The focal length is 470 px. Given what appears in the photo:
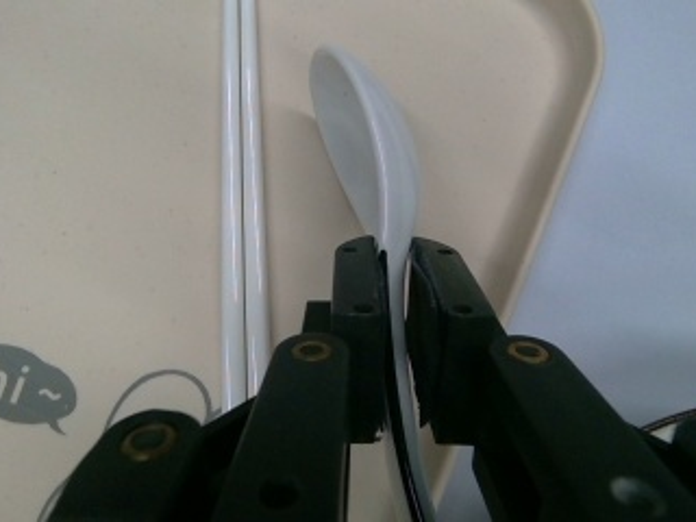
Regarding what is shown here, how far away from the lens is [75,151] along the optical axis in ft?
0.46

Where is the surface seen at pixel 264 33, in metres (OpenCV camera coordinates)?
(-0.026, -0.071, 0.148)

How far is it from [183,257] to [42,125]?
58 millimetres

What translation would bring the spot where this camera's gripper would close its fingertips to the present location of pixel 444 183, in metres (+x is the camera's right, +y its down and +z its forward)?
(0.020, -0.030, 0.033)

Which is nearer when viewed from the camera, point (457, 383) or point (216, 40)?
point (457, 383)

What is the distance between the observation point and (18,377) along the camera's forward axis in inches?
5.08

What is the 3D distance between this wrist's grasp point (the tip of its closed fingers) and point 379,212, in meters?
0.02

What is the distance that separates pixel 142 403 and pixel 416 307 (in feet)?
0.28

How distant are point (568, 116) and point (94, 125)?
144 mm

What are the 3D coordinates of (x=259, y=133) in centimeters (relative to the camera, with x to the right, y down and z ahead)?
(-2.7, -3.8, 14.3)

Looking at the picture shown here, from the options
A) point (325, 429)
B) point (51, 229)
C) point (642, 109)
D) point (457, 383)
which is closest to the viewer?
point (325, 429)

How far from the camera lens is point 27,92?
0.459 feet

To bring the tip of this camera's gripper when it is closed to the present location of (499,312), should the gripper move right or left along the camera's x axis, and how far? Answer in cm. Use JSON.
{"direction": "right", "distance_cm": 3.4}

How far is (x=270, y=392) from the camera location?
0.06m

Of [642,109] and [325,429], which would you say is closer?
[325,429]

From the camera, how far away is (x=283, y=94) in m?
0.15

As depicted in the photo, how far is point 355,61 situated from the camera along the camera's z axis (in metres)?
0.14

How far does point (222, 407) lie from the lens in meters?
0.13

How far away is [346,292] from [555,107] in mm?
106

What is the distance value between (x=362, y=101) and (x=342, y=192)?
1.12 inches

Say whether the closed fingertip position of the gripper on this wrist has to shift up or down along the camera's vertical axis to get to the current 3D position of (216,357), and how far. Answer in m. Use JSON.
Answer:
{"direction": "down", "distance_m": 0.021}

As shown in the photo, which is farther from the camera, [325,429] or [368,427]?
[368,427]

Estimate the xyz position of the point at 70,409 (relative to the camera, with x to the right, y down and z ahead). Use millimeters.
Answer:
(-76, 41, 129)

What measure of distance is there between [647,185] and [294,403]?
14.5 centimetres

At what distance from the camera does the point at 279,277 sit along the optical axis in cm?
13.8

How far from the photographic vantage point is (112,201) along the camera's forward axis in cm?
13.7

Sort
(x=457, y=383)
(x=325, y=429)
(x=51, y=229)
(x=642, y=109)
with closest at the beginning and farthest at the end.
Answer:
(x=325, y=429) → (x=457, y=383) → (x=51, y=229) → (x=642, y=109)
